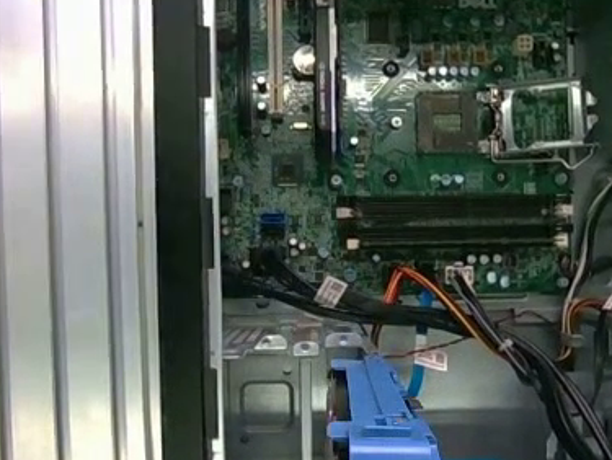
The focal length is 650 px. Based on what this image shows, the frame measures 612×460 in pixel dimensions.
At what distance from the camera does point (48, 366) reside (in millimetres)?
459

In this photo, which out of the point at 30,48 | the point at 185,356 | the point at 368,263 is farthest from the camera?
the point at 30,48

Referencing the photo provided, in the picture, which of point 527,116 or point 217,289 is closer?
point 217,289

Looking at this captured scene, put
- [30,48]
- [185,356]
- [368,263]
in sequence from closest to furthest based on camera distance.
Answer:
[185,356] < [368,263] < [30,48]

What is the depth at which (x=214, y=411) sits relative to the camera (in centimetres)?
28.9

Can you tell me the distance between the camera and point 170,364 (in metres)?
0.28

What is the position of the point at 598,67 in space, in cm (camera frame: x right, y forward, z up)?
(19.2, 42.1, 10.7)

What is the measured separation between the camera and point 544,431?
454 mm

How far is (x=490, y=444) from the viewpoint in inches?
17.85

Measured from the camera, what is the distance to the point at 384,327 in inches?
15.69

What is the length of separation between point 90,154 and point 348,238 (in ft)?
0.63

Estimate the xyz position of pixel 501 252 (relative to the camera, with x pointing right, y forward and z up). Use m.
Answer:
(0.134, 0.438, -0.015)

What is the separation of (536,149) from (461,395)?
0.18 metres

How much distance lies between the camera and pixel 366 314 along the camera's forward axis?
379mm

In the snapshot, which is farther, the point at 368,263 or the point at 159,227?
the point at 368,263

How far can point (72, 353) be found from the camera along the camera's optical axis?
45.9cm

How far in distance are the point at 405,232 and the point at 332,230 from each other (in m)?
0.05

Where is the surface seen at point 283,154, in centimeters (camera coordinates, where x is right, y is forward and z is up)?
(-1.5, 44.9, 5.1)

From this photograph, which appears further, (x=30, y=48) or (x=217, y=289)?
(x=30, y=48)

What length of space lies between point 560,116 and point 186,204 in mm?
287

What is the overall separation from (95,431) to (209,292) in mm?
226

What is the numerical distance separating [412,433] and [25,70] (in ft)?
1.41

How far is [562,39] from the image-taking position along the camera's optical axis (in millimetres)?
451
